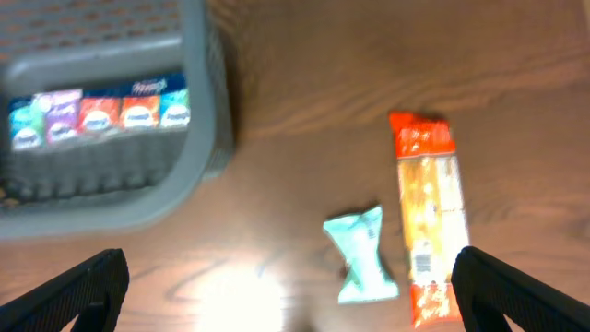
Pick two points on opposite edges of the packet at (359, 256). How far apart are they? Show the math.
Real span ≈ 12.6 cm
Edges: (351, 214), (369, 301)
Span in pixels = √((369 − 351)² + (301 − 214)²) = 89 px
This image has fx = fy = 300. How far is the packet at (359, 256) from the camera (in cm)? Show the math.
Distance = focal length × real span ÷ span in pixels = 300 × 12.6 ÷ 89 = 42.5 cm
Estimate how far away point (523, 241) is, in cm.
44.6
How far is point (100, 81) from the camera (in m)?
0.463
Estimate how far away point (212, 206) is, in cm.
47.3
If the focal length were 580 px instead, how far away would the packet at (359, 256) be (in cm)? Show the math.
Distance = focal length × real span ÷ span in pixels = 580 × 12.6 ÷ 89 = 82.1 cm
